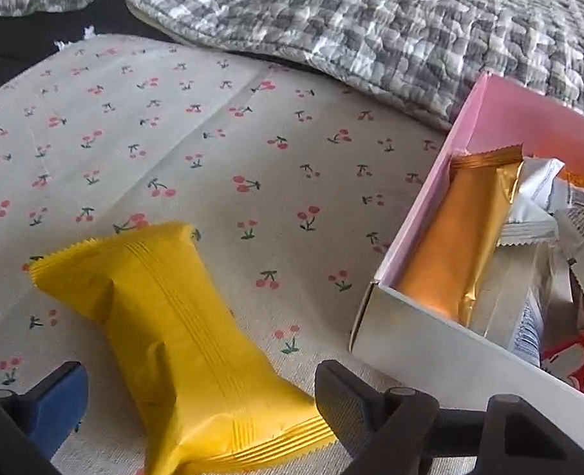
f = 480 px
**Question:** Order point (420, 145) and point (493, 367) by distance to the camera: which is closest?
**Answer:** The nearer one is point (493, 367).

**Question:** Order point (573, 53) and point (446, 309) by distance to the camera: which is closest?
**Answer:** The nearer one is point (446, 309).

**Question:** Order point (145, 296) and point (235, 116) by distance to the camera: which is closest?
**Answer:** The nearer one is point (145, 296).

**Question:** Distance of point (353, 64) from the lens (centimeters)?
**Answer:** Close to 32.3 centimeters.

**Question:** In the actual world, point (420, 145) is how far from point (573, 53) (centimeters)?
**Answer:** roughly 16.0 centimeters

